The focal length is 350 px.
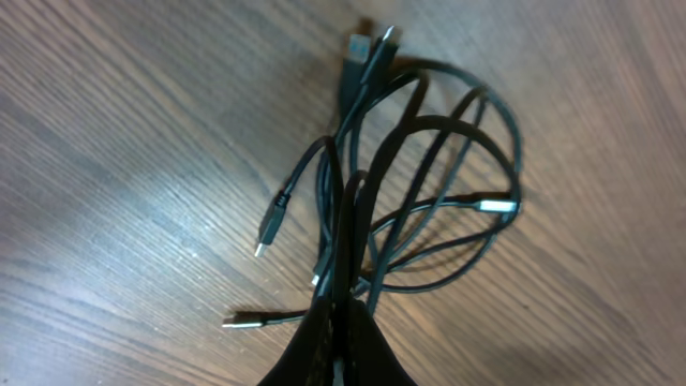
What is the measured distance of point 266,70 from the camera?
0.633ft

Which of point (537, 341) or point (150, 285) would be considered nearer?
point (150, 285)

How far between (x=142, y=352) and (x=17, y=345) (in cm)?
9.2

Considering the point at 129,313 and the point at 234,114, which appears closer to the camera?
the point at 234,114

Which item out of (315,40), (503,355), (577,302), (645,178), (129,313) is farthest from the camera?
(503,355)

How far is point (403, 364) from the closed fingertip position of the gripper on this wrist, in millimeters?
243

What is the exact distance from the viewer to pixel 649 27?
0.194 m

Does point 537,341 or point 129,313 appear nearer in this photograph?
point 129,313

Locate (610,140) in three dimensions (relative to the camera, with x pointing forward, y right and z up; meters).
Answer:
(0.223, 0.172, 0.034)

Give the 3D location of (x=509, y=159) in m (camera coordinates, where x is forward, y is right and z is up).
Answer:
(0.224, 0.107, 0.022)

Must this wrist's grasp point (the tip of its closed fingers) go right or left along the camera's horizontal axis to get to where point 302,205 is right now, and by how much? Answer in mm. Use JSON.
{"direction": "left", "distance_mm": 26}

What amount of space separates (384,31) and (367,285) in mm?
166

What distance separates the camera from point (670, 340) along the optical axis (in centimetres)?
30.9

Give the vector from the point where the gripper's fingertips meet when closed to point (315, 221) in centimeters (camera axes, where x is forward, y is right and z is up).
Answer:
(14.1, -1.8, 1.5)

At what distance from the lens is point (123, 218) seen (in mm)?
228

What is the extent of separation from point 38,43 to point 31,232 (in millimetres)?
123

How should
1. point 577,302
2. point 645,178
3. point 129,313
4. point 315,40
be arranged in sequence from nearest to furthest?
1. point 315,40
2. point 645,178
3. point 129,313
4. point 577,302

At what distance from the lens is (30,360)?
0.277 m

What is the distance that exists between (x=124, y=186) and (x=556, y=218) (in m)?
0.291

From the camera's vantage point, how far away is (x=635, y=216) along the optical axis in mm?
249

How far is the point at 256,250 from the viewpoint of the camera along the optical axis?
9.59 inches

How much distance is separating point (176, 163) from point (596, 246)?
11.86 inches

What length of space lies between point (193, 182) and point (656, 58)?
287mm

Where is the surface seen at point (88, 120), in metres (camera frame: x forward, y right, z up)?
(0.199, -0.148, 0.042)

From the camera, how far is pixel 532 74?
0.202 meters

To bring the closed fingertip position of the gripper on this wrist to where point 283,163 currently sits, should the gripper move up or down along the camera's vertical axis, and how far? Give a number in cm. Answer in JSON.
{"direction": "up", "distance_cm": 5.2}

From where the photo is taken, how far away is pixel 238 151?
0.696 feet
